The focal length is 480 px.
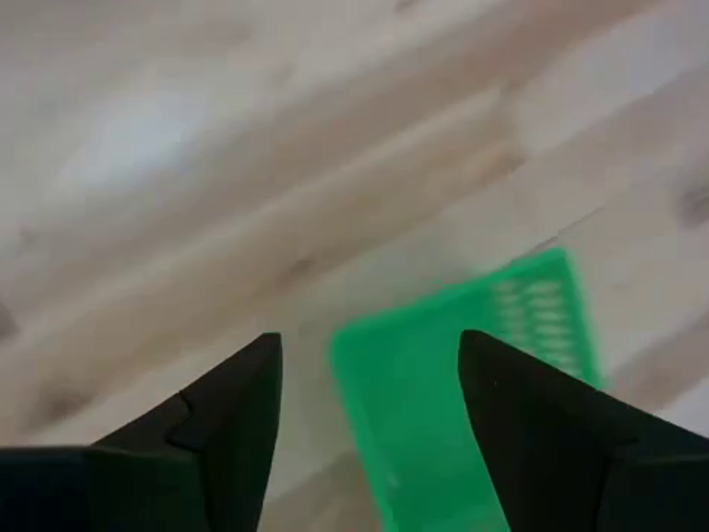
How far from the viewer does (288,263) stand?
235 millimetres

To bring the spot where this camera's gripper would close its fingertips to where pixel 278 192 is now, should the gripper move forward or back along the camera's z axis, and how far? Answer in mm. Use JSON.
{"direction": "forward", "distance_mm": 122}

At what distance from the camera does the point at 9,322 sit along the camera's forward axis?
0.656 ft

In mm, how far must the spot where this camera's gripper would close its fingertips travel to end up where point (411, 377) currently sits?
155

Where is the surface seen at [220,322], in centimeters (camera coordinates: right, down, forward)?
(-6.5, 2.7, 22.7)

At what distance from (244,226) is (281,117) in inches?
2.19

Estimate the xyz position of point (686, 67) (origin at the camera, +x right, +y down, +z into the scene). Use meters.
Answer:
(0.199, -0.119, 0.298)

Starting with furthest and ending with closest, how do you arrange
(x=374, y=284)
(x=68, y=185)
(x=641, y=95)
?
(x=641, y=95), (x=374, y=284), (x=68, y=185)

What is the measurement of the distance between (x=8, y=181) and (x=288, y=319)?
139 millimetres

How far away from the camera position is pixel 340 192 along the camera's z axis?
24.1 centimetres

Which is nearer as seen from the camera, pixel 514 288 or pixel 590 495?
pixel 590 495

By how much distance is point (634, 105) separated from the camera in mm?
289

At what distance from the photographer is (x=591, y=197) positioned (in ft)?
0.93

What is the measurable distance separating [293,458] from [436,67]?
0.705 feet

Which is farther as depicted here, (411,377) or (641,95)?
(641,95)

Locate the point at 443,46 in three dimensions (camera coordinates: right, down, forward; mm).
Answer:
(46, -114, 252)

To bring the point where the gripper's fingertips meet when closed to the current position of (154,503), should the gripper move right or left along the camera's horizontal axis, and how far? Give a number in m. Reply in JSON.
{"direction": "left", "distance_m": 0.022}

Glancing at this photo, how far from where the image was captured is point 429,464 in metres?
0.26

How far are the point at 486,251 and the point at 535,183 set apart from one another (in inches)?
1.89

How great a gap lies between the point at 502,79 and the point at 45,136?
22.8 centimetres

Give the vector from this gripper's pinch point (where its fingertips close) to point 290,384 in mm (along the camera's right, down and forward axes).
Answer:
(-36, 40, 129)

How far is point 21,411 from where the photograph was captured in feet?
0.67

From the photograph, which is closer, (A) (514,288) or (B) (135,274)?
(B) (135,274)

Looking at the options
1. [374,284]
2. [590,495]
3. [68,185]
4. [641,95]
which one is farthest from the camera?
[641,95]

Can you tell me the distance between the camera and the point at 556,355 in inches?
11.10

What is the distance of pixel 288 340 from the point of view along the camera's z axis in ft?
0.78

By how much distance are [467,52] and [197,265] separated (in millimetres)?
178
